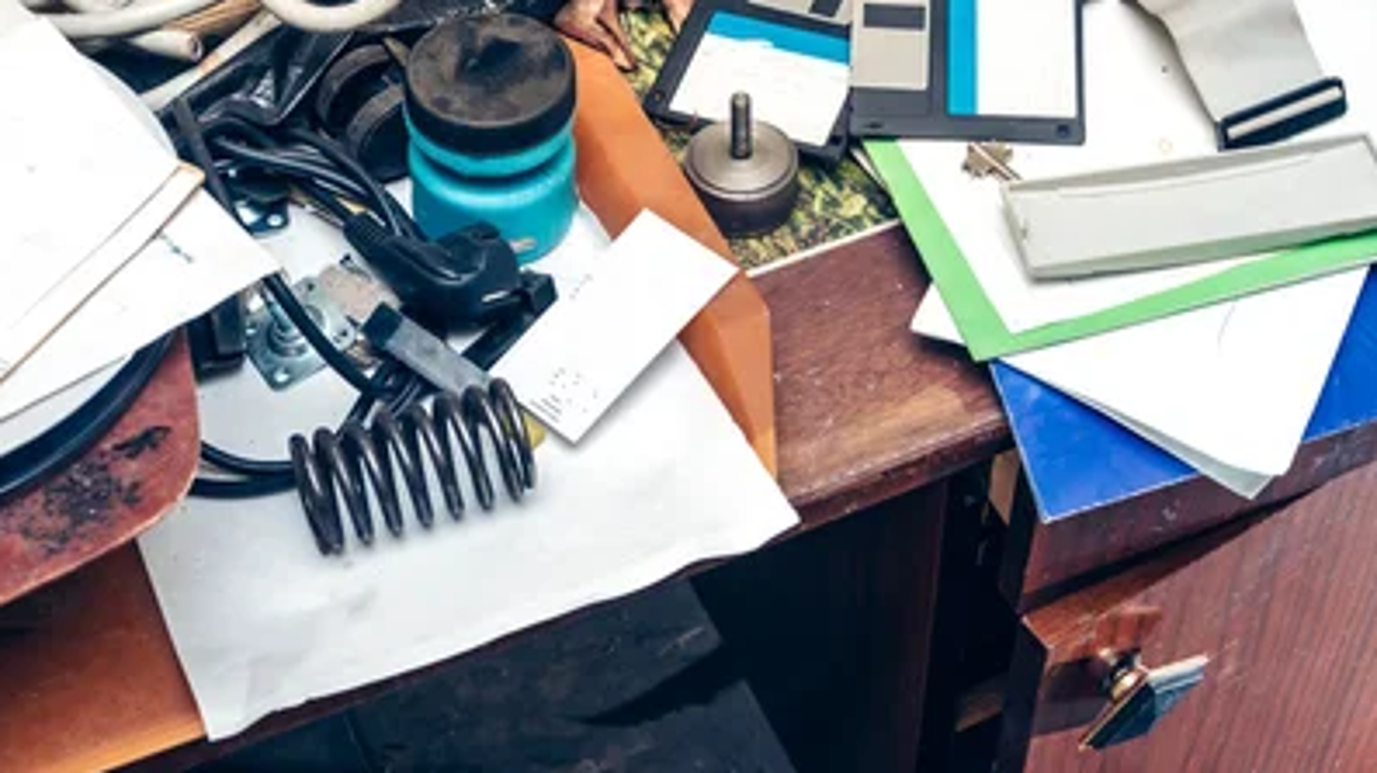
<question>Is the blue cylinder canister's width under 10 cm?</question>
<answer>yep</answer>
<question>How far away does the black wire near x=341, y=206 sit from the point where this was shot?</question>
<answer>117.0 cm</answer>
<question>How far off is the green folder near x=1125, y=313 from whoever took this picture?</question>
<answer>113.6 cm</answer>
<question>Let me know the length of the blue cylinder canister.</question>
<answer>8.9 cm</answer>
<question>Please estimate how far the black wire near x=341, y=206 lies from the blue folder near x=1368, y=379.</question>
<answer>38.1 cm</answer>
